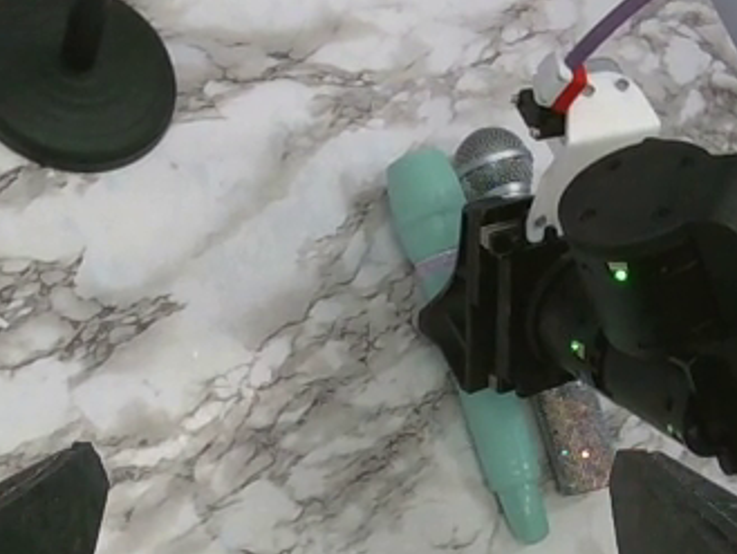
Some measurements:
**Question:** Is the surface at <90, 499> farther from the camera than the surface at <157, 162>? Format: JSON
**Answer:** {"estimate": false}

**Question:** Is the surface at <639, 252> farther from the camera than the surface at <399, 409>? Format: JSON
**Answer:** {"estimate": false}

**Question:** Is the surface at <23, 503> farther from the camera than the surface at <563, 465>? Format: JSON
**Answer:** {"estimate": false}

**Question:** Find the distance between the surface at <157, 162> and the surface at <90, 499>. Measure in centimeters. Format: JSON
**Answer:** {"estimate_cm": 37.3}

